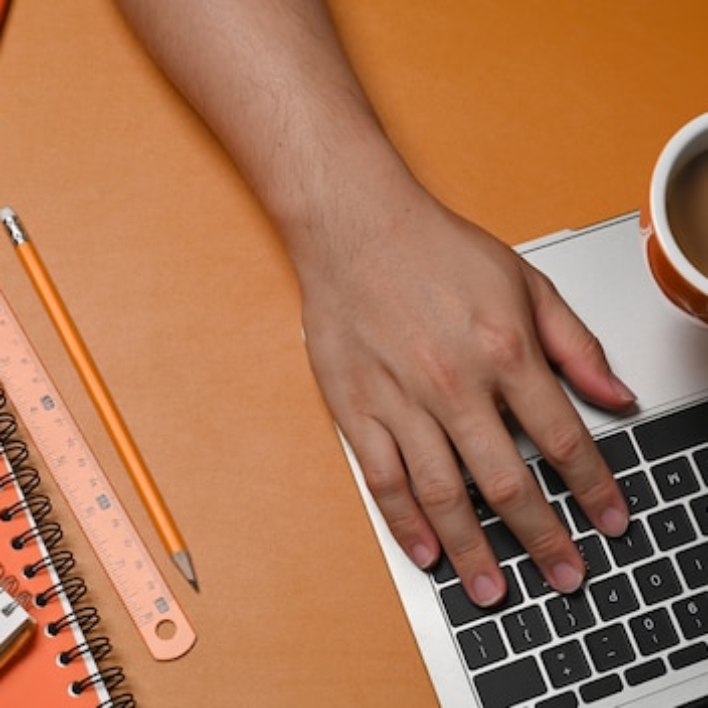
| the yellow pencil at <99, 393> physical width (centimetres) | 0.7 |
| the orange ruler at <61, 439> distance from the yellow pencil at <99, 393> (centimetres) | 2.5 |
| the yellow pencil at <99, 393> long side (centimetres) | 17.8 |
